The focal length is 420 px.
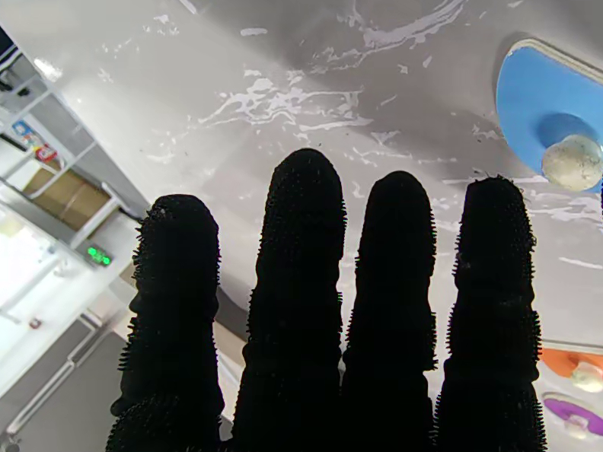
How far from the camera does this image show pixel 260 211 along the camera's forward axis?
28.4 cm

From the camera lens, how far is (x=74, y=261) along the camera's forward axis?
11.660 ft

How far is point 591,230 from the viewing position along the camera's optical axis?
11.5 centimetres

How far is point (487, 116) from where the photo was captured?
108mm

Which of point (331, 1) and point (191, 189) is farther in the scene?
point (191, 189)

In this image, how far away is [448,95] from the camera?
0.111 meters

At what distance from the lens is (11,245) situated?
353.5cm

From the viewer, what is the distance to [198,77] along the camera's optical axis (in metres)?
0.192

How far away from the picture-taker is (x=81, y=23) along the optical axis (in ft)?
0.725

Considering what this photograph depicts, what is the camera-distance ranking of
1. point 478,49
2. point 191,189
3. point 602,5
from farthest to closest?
point 191,189, point 478,49, point 602,5

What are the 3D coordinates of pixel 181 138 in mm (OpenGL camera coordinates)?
(-70, 53, -262)

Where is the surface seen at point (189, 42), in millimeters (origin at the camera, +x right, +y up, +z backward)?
(-44, 73, -173)

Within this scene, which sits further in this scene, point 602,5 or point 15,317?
point 15,317

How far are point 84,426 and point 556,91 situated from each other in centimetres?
73.1

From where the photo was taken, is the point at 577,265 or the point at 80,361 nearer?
the point at 577,265

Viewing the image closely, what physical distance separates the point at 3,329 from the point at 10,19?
392.1 centimetres

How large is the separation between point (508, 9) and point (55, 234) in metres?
3.647

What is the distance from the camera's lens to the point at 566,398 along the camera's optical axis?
0.220 metres

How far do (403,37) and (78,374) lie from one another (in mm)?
729

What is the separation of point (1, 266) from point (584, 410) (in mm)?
4072

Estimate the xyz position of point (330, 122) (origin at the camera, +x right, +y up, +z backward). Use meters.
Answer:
(0.012, 0.039, -0.156)

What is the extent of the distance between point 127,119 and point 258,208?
0.351 feet

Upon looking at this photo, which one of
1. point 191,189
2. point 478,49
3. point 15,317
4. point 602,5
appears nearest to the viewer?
point 602,5
